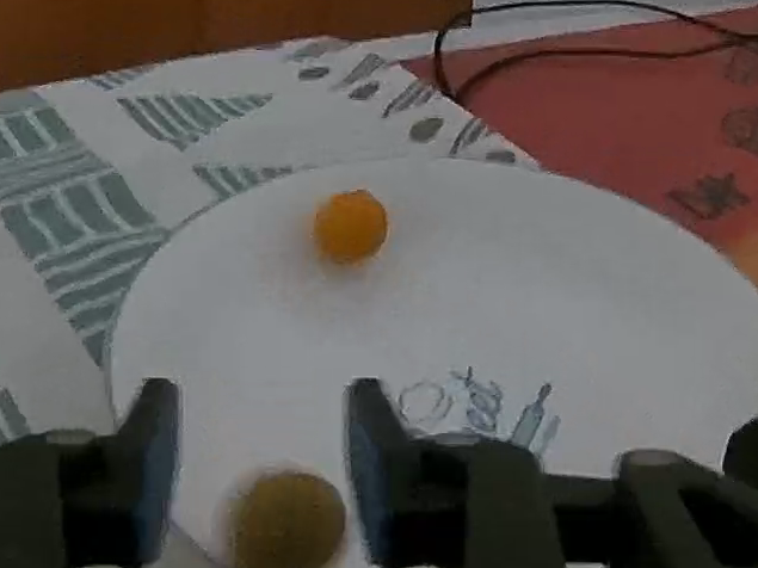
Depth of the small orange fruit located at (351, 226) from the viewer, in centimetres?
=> Close to 30.1cm.
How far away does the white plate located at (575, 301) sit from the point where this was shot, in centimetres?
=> Depth: 29.6cm.
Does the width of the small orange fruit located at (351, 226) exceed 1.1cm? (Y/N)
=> Y
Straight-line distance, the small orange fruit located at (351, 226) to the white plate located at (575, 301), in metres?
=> Somewhere around 0.084m.
